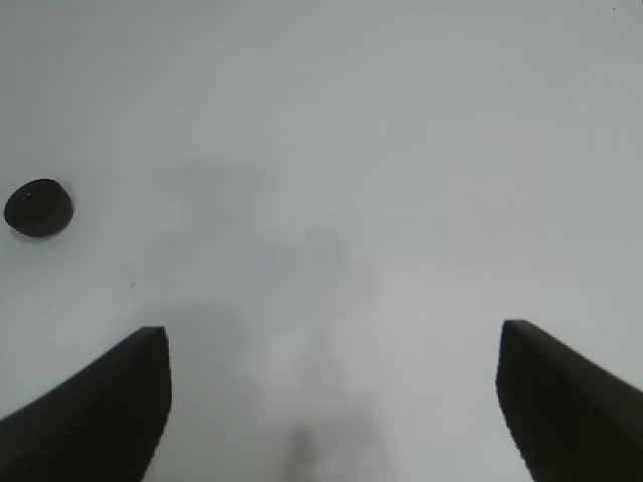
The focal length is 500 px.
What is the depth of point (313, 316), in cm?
35.4
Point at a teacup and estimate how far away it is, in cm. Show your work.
Pixel: (39, 208)
Edges: (19, 189), (60, 231)
Size in the image = √((60 − 19)² + (231 − 189)²) = 59 px
Real size ≈ 4.6 cm
Depth = focal length × real size ÷ size in the image = 500 × 4.6 ÷ 59 = 39.0 cm
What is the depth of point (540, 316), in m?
0.347
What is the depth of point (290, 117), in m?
0.448
